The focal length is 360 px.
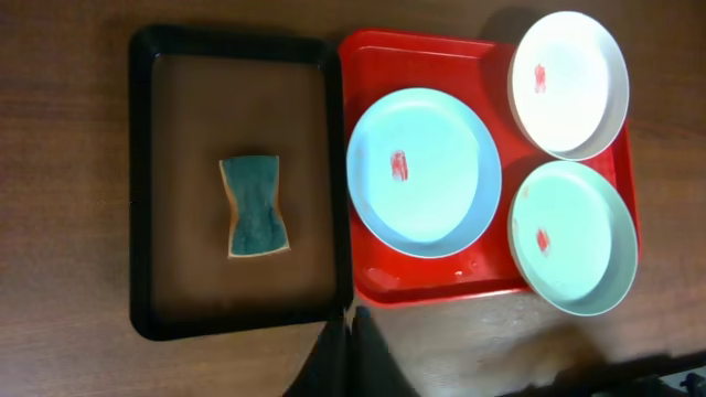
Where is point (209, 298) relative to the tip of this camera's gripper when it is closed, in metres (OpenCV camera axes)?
(-0.133, 0.058, 0.236)

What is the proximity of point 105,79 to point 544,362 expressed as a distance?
1.850 ft

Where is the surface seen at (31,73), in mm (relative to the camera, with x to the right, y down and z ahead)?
(-285, -112, 313)

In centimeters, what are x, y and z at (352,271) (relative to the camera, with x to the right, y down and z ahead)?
(-0.1, 6.9, 34.1)

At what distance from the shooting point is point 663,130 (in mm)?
533

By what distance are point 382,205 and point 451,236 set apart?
0.089 m

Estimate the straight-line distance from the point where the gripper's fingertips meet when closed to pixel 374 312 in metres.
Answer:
0.296

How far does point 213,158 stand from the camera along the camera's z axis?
34.6 cm

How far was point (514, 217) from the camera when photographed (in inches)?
16.34

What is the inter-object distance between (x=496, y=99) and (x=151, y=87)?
1.277ft

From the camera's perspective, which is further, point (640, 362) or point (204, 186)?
point (640, 362)

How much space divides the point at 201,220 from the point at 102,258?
0.289 ft

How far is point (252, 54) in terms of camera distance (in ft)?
1.189

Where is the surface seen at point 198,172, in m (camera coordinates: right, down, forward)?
(-0.148, -0.026, 0.340)

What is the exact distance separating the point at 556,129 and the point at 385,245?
0.281 meters

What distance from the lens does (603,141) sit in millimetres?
471

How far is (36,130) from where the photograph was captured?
12.18 inches

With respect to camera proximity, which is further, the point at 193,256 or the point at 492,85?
the point at 492,85

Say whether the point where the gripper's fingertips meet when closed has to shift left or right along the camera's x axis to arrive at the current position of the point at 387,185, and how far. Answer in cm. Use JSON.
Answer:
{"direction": "right", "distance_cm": 3.8}

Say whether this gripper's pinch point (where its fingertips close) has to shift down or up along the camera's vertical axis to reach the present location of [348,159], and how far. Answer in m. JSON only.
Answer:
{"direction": "up", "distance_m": 0.075}

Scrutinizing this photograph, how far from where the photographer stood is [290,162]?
1.202 feet

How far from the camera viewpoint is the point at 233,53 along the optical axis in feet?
1.174

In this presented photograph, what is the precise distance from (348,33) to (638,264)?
0.494 metres

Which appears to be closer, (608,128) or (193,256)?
(193,256)

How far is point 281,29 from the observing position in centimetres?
38.3
